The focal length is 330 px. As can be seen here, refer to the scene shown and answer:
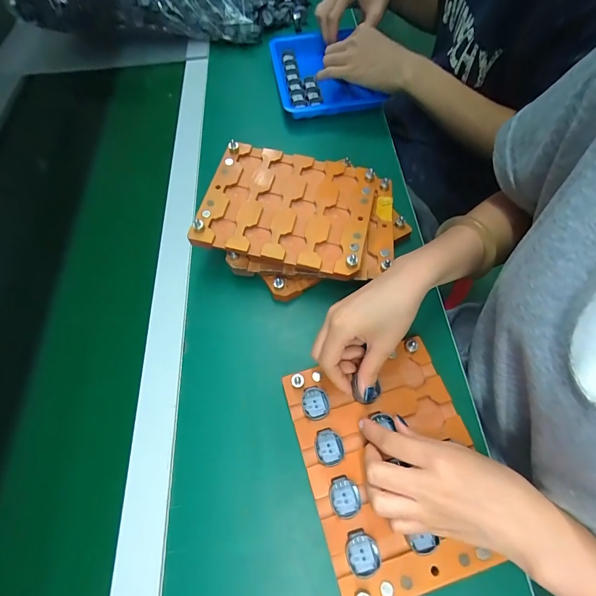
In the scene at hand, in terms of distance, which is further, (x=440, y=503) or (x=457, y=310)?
(x=457, y=310)

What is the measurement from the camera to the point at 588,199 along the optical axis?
19.7 centimetres

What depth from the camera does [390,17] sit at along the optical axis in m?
0.562

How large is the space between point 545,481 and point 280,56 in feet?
2.262

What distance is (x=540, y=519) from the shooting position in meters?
0.212

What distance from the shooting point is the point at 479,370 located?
1.045ft

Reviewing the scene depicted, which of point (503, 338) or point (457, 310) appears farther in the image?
point (457, 310)

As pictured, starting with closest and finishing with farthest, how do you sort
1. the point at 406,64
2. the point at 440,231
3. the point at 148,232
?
the point at 440,231 < the point at 406,64 < the point at 148,232

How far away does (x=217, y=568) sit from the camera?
273mm

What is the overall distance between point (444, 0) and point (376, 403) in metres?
0.639

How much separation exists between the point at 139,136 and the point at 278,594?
940 mm

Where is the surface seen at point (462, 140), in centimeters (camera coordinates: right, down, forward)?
(28.1, -27.0, 56.5)

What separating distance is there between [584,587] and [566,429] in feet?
0.322

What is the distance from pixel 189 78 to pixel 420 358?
699 mm

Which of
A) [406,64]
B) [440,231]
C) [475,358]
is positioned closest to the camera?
[475,358]

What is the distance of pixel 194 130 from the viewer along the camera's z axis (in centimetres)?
84.2

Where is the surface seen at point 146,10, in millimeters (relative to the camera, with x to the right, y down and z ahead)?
(-266, -505, 580)

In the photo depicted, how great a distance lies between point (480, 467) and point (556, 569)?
0.224 ft

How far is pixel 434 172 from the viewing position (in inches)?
23.25

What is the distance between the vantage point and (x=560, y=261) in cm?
20.7

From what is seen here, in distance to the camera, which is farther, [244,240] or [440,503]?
[244,240]

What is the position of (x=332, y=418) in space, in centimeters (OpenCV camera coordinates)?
(3.2, 11.1, 30.6)

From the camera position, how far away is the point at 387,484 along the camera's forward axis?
23.7 cm
